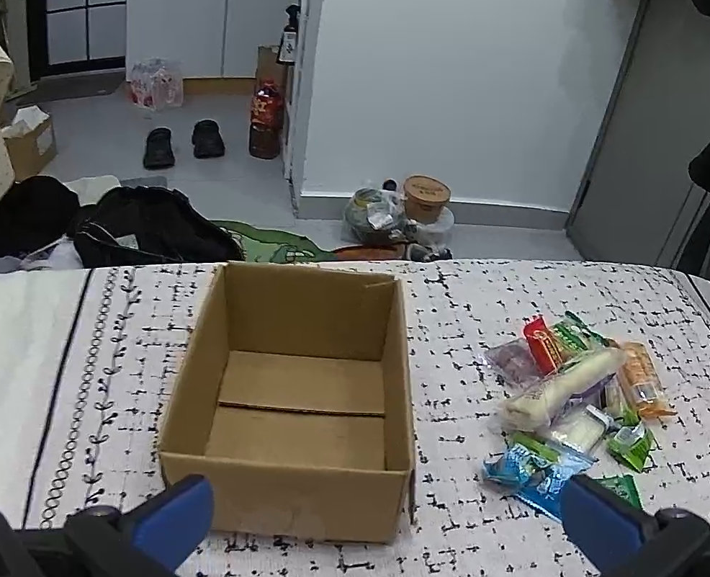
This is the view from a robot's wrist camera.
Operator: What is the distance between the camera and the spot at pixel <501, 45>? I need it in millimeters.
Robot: 1376 millimeters
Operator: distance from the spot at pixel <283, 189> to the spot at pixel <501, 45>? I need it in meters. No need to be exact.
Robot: 0.82 meters
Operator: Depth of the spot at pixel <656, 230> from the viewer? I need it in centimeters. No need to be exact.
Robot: 134 centimeters
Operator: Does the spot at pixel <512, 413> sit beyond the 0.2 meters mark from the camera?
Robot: yep
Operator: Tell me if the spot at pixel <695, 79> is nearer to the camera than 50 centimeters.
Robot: nope
